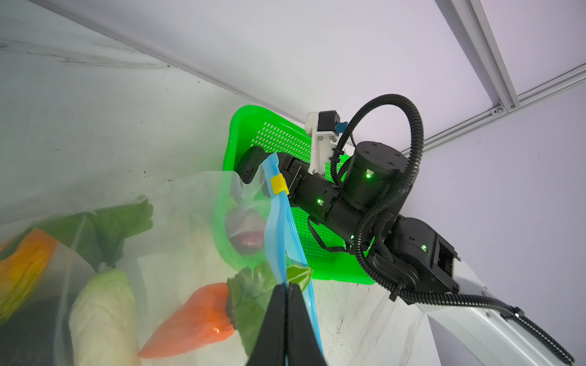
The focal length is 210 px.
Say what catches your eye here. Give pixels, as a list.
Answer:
- yellow slider [280,185]
- blue zipper [278,227]

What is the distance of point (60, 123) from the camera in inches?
10.89

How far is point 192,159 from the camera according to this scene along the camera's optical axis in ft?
1.208

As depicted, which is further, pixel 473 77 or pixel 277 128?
pixel 473 77

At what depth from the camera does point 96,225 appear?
0.839ft

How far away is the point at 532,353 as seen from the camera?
189mm

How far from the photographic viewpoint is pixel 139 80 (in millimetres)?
360

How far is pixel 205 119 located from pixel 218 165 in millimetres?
94

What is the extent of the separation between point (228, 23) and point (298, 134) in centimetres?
22.6

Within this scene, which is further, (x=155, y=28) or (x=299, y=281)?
(x=155, y=28)

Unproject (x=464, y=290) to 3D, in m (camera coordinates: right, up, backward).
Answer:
(0.182, -0.106, -0.212)

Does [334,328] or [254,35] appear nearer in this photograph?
[254,35]

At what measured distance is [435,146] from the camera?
769 mm

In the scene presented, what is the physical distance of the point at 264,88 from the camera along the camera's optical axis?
505mm

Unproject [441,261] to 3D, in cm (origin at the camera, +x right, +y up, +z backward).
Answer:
(17.5, -8.7, -23.5)

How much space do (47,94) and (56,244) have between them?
19.7 cm

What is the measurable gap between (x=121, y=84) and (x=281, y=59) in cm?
29.6

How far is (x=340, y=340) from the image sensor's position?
429mm
